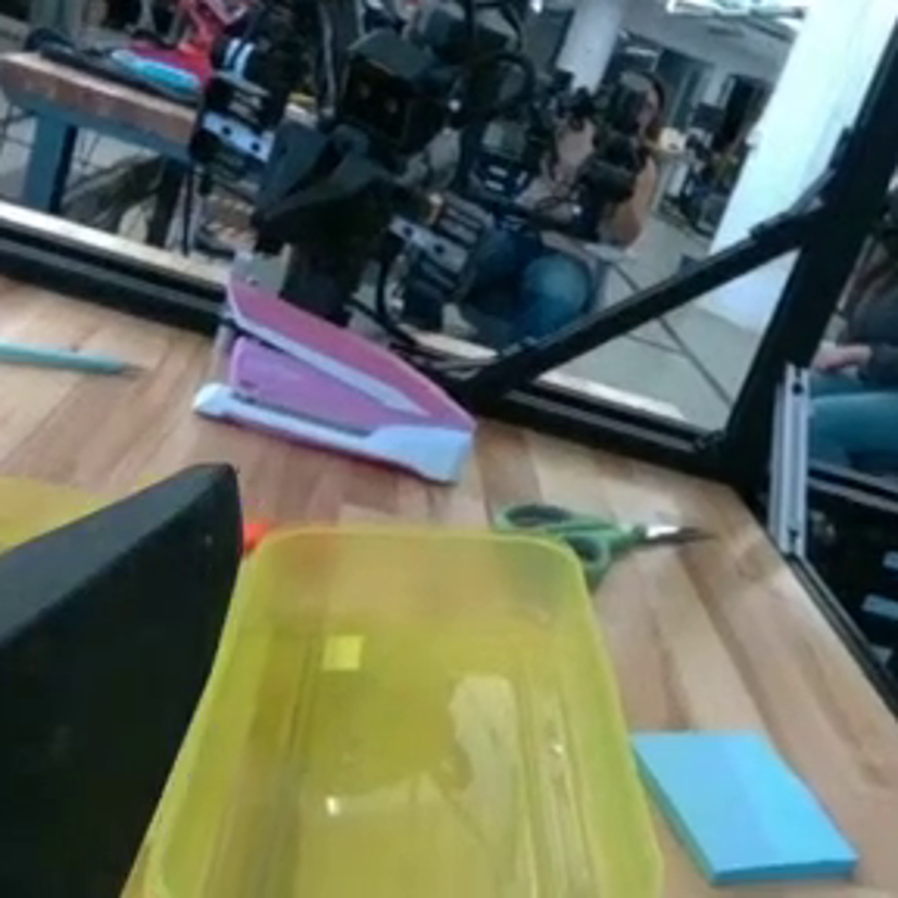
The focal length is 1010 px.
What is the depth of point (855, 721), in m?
0.525
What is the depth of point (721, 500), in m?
0.780
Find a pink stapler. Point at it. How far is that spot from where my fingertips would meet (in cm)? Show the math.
Where the fingertips would meet: pixel (637, 523), depth ~ 11.0 cm
Pink stapler: pixel (319, 385), depth ~ 60.6 cm
Forward = object depth - fingertip depth = 60.6 - 11.0 = 49.6 cm
Right of the fingertips ~ -14.4 cm
Down from the fingertips ~ 0.4 cm
Straight-line distance = sqrt(forward**2 + right**2 + down**2) = sqrt(49.6**2 + (-14.4)**2 + 0.4**2) = 51.6 cm
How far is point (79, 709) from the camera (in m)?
0.075
